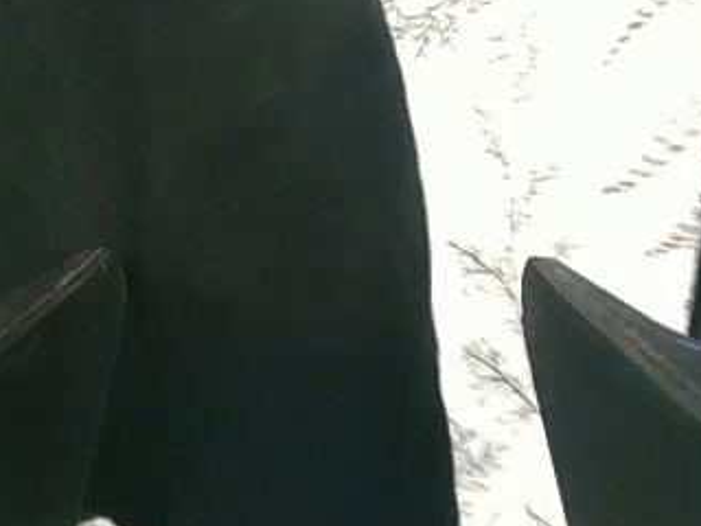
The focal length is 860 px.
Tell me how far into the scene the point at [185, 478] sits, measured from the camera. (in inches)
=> 7.6
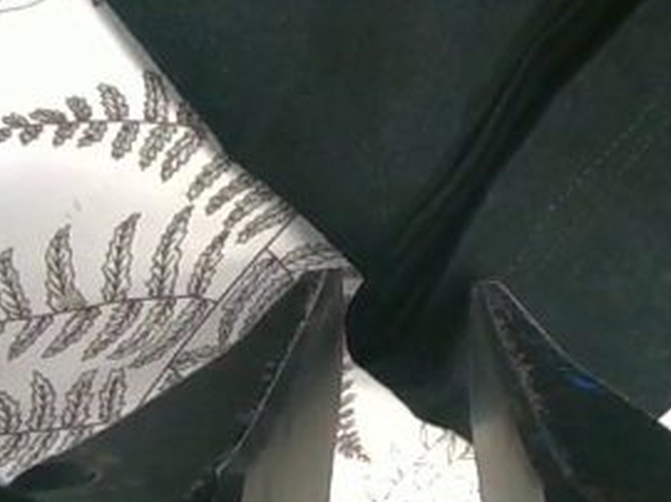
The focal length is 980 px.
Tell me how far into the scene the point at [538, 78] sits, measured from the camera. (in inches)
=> 6.2
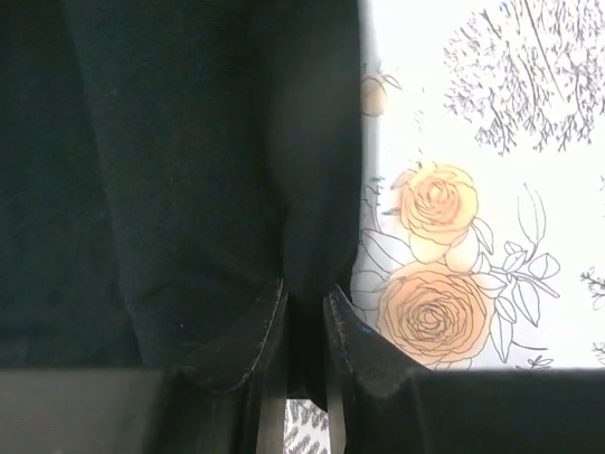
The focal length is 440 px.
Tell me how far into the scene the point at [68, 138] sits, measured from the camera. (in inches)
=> 6.6
